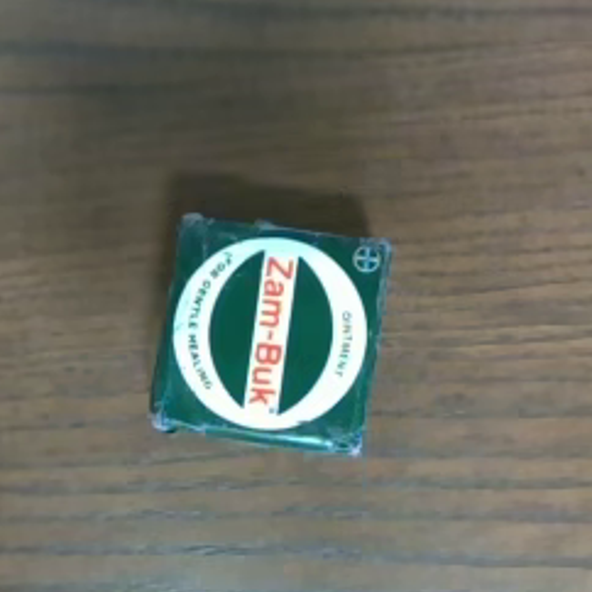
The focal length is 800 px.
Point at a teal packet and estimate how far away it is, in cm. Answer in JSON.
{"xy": [267, 353], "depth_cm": 23.0}
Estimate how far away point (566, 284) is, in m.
0.252
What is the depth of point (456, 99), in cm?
25.5
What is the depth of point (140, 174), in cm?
26.0
